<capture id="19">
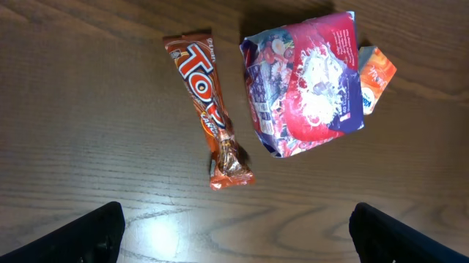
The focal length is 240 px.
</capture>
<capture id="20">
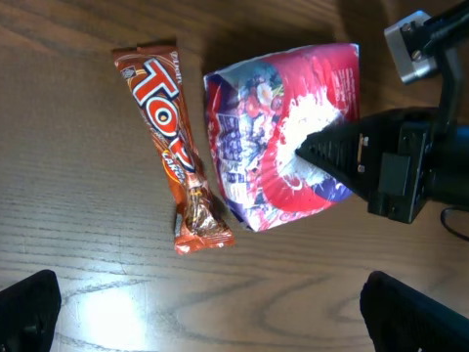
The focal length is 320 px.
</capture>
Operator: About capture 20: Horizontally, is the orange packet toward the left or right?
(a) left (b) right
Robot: a
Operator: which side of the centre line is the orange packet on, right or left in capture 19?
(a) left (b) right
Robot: b
